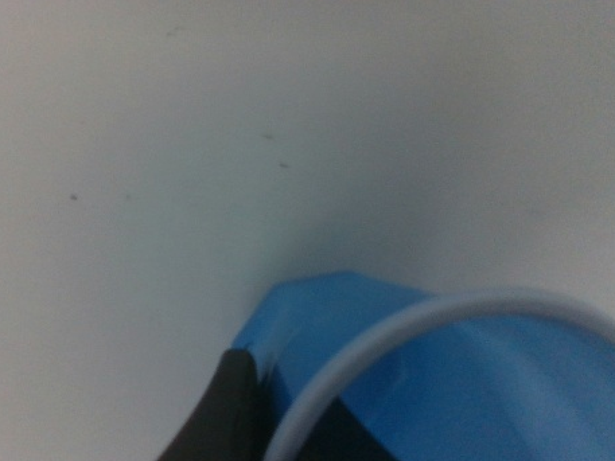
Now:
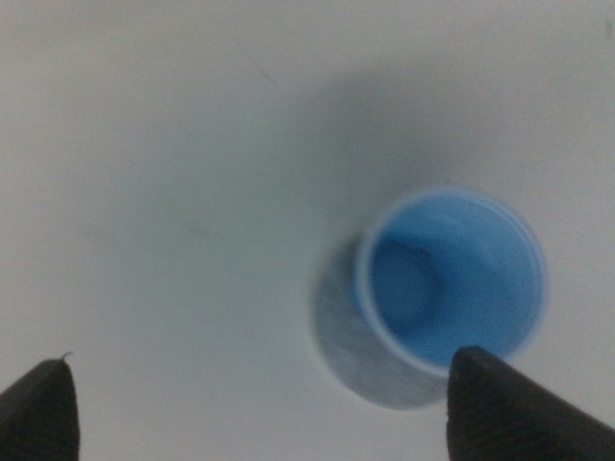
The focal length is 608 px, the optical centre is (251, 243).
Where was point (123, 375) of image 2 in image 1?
out of view
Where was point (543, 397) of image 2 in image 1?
on the gripper
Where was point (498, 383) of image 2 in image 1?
on the gripper
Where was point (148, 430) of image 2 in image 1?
out of view
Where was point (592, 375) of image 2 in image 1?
out of view
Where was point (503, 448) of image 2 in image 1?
on the gripper
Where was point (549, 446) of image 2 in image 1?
on the gripper
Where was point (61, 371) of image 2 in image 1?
on the gripper
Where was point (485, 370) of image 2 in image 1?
on the gripper
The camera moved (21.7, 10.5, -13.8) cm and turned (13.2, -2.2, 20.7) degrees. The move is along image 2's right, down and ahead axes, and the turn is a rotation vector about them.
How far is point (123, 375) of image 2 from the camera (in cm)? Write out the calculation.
Same point in image 1: out of view, so can't triangulate
Estimated depth ~ 28.5 cm
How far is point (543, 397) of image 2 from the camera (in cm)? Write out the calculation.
Same point in image 1: it moves with the camera, so can't triangulate
Estimated depth ~ 9.4 cm
